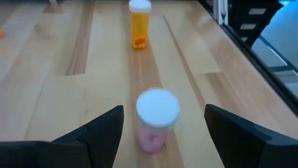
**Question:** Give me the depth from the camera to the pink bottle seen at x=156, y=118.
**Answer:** About 8.4 centimetres from the camera.

